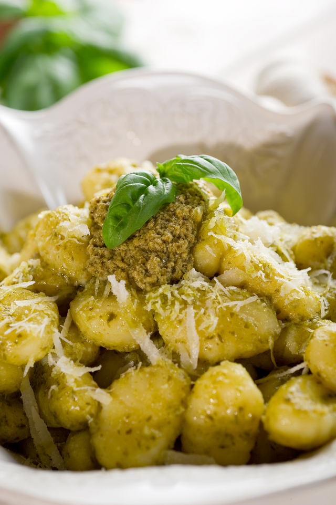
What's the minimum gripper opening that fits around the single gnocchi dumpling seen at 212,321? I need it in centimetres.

2.3

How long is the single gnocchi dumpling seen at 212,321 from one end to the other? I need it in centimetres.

3.5

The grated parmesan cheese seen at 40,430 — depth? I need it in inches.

7.4

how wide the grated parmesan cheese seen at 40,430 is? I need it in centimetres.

0.5

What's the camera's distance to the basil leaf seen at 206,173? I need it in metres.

0.195

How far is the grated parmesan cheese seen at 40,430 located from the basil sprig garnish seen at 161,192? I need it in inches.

2.8

